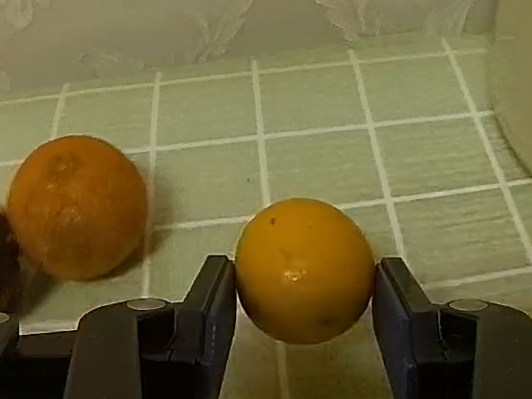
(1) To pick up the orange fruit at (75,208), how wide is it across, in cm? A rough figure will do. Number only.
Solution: 4
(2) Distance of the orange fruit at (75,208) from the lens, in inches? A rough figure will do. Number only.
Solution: 7
